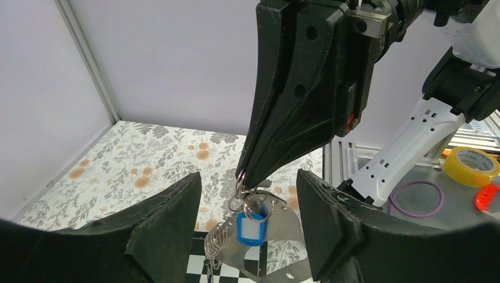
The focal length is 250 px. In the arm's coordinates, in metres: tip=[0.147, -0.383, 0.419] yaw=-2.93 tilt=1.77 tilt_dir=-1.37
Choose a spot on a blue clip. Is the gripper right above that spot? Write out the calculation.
Blue clip: at (250, 230)
Going straight down, the gripper lands at: (249, 221)
Error right in the image ≈ 0.000 m
Error up in the image ≈ -0.003 m
Image right, in the arm's axes = (cos(yaw), sin(yaw)) = (cos(-2.93), sin(-2.93)) = (-0.978, -0.210)
Image up, in the arm's axes = (-sin(yaw), cos(yaw)) = (0.210, -0.978)
Move = error right · image right + error up · image up = 0.000 · (-0.978, -0.210) + (-0.003) · (0.210, -0.978) = (-0.001, 0.003) m
Target = tip + move = (0.147, -0.383) + (-0.001, 0.003) = (0.146, -0.380) m
Length of the move = √((-0.001)² + 0.003²) = 0.003 m
Lined up (within 0.02 m)? 0.003 < 0.02, so yes
